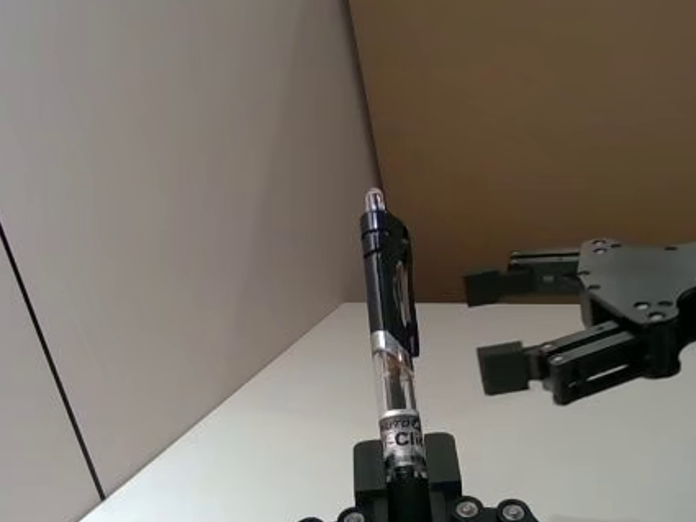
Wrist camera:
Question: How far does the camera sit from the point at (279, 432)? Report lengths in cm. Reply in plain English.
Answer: Roughly 62.8 centimeters from the viewpoint.

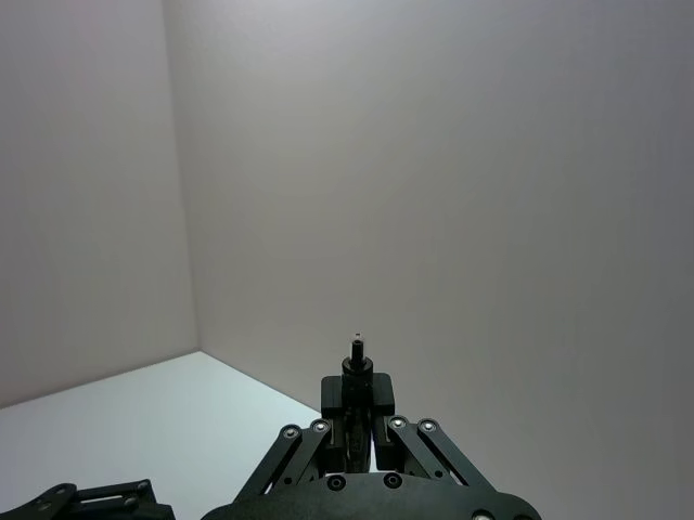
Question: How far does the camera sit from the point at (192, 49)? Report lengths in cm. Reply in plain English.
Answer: Roughly 77.5 centimeters from the viewpoint.

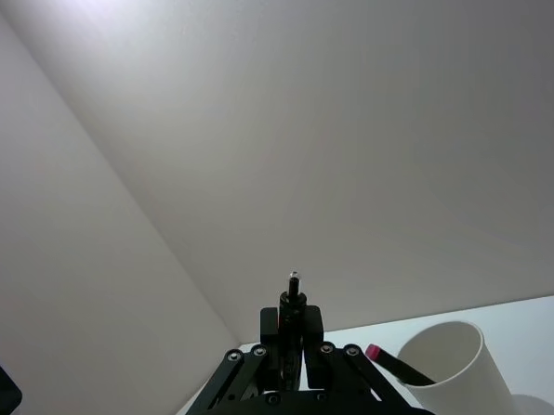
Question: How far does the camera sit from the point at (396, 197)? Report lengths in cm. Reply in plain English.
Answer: Roughly 54.0 centimeters from the viewpoint.

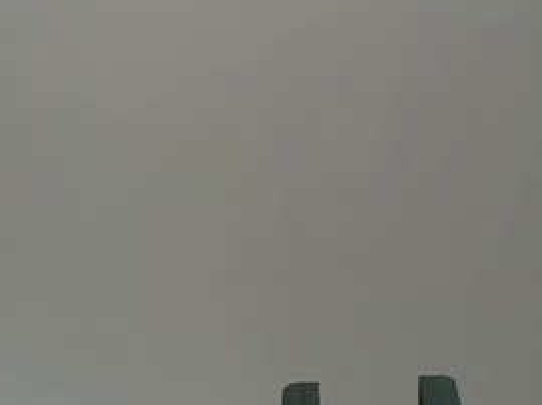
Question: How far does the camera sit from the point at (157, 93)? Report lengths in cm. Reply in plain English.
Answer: Roughly 48.9 centimeters from the viewpoint.

